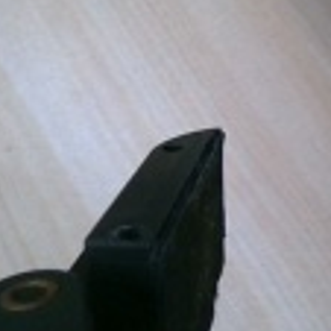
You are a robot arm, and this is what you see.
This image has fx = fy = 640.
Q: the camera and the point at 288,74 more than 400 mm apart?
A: no
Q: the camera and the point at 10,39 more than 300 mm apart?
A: no
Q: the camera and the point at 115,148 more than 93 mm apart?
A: yes
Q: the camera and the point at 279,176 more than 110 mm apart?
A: yes
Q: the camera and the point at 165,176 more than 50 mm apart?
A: yes
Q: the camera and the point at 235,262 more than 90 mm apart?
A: yes
